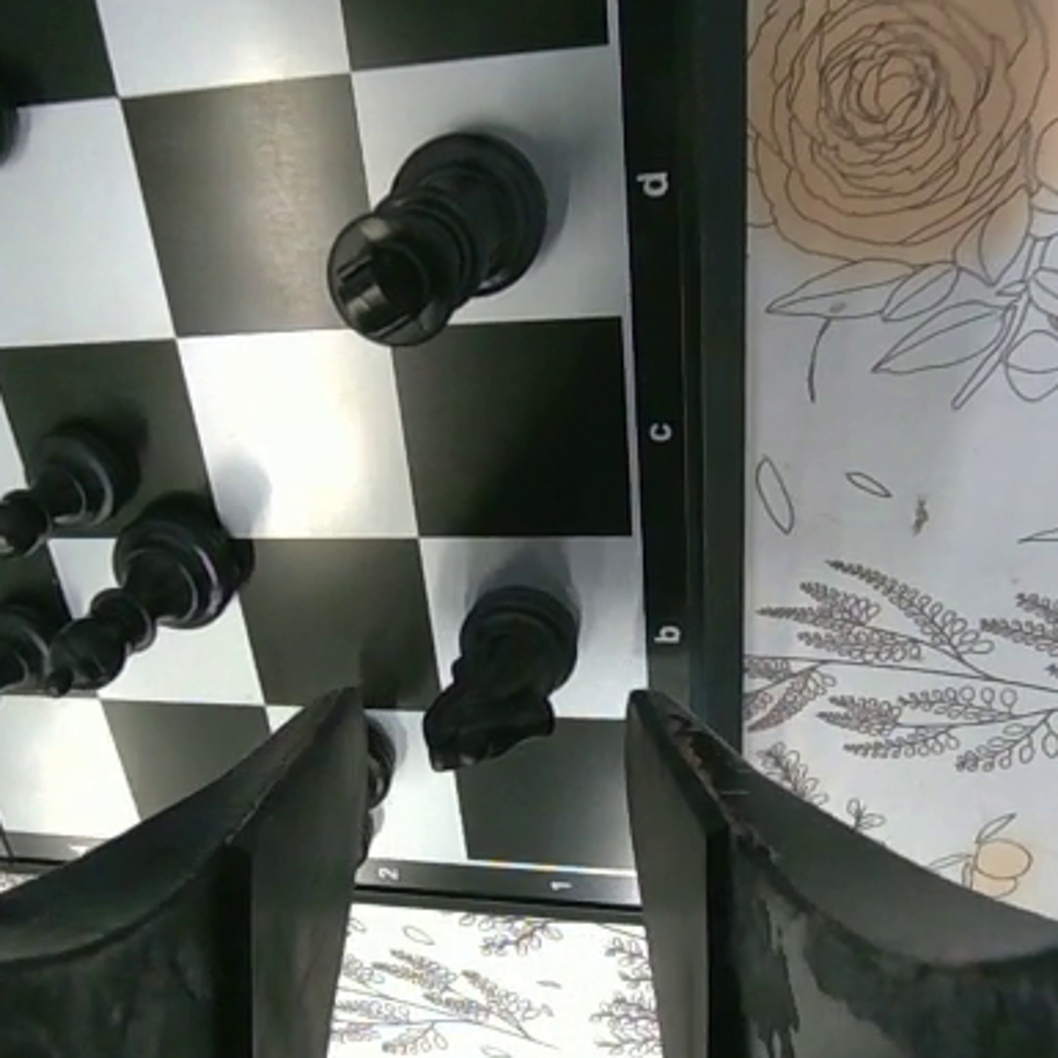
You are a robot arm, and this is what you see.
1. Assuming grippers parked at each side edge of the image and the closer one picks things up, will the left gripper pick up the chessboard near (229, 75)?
yes
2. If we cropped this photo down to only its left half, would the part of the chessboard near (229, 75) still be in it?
yes
